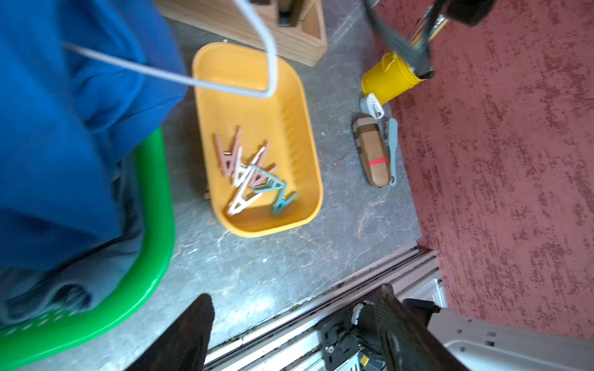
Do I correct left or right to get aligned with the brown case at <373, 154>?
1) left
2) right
2)

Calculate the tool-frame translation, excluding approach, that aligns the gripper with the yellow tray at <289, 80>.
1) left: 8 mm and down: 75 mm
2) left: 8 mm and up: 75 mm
2)

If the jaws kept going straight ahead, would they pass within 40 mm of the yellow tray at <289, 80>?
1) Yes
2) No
2)

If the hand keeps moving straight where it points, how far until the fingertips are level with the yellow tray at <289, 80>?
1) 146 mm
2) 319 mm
2)

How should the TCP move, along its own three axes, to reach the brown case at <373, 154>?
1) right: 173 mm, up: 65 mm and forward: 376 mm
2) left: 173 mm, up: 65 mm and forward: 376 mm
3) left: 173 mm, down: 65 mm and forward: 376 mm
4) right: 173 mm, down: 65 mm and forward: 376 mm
4)

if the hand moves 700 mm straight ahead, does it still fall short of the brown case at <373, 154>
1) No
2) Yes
1)

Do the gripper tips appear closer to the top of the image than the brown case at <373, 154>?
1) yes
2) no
2)

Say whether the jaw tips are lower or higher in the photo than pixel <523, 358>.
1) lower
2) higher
2)

